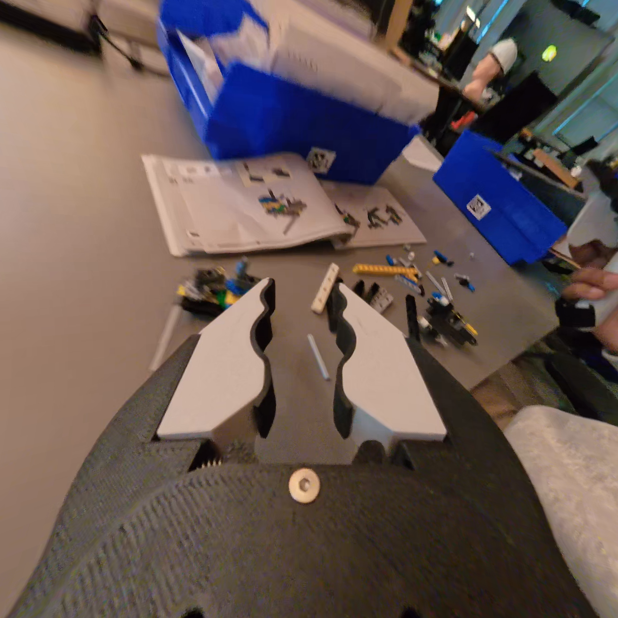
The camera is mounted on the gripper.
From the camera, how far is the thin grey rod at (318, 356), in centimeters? Approximately 21 cm.
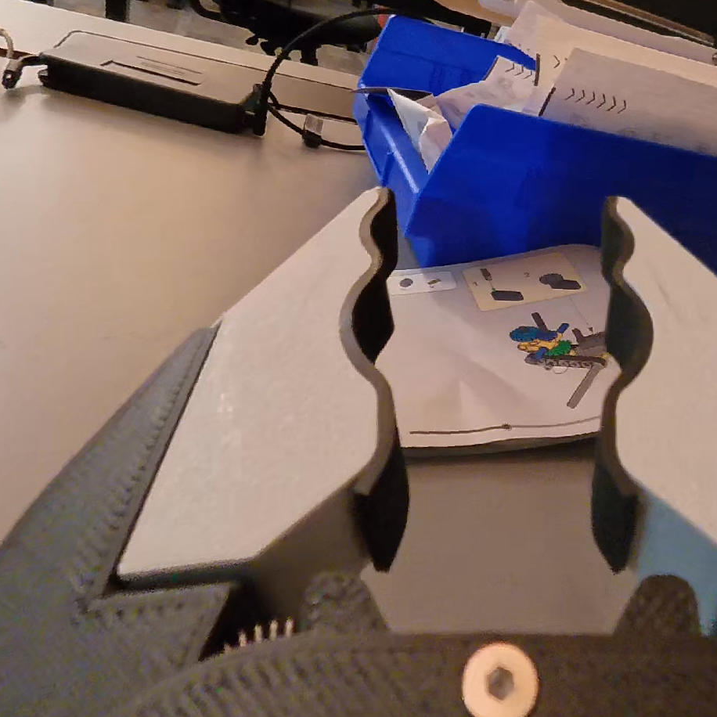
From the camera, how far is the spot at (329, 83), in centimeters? Approximately 62 cm.
